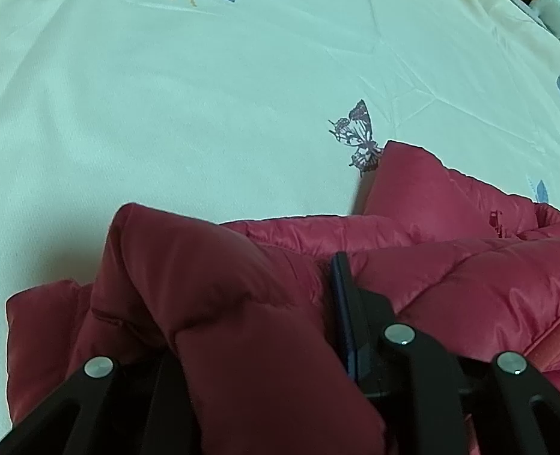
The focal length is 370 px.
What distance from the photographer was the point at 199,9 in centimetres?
21.9

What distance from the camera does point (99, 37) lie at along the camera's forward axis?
18.0cm

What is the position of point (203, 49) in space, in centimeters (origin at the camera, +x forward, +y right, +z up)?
(20.8, -4.9, 10.9)

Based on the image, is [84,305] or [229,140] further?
[229,140]

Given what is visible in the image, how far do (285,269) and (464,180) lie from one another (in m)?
0.165

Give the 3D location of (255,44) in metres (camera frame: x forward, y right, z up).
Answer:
(0.228, -0.018, 0.122)

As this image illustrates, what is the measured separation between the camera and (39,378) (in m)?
0.084

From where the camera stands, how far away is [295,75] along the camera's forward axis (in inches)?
9.14

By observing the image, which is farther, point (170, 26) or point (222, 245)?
point (170, 26)

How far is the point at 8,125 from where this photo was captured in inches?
5.59

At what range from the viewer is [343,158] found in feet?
0.729

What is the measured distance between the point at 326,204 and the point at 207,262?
13.1 centimetres

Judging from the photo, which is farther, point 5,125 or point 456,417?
point 5,125

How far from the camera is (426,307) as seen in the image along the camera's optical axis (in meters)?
0.116

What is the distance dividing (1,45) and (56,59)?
4.2 centimetres

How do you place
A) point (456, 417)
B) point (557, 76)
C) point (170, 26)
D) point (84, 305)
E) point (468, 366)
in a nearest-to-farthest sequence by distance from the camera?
1. point (456, 417)
2. point (468, 366)
3. point (84, 305)
4. point (170, 26)
5. point (557, 76)

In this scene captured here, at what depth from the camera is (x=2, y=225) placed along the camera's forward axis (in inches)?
5.02

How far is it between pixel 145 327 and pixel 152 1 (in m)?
0.216

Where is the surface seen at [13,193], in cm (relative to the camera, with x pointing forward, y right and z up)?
(13.4, -12.0, 1.0)

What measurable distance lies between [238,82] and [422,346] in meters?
0.184

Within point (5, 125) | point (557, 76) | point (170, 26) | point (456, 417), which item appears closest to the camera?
point (456, 417)

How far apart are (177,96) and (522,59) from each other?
55.4cm

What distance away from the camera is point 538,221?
0.234m
